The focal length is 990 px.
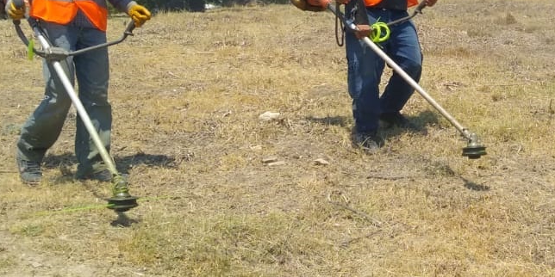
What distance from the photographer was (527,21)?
55.4 ft

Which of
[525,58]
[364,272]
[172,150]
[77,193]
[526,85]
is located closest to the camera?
[364,272]

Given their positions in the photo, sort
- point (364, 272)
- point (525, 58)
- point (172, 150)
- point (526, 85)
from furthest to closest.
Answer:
point (525, 58)
point (526, 85)
point (172, 150)
point (364, 272)

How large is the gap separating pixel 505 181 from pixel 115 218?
2.61 metres

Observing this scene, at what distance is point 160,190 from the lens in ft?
21.8

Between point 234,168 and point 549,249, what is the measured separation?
246cm

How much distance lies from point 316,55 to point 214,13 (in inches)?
313

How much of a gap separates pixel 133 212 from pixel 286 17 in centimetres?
1197

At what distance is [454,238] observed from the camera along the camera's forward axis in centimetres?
572

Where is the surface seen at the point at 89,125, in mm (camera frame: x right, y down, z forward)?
(-1120, -86, 6219)

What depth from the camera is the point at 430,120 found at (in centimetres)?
815

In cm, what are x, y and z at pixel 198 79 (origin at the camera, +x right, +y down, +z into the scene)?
(-83, -63, 1078)

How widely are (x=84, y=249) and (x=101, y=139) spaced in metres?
1.38

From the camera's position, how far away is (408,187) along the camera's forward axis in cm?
658

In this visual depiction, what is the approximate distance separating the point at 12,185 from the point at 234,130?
6.38 ft

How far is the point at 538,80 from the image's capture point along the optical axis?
33.3 ft

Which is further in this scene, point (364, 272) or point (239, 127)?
point (239, 127)

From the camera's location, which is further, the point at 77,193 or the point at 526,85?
the point at 526,85

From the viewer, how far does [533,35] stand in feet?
47.7

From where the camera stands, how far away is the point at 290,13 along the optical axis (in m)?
18.8

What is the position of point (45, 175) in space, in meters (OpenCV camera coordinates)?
(-1.56, 0.24, 7.09)

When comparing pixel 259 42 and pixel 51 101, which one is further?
pixel 259 42

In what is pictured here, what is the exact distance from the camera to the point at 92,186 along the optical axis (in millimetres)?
6687
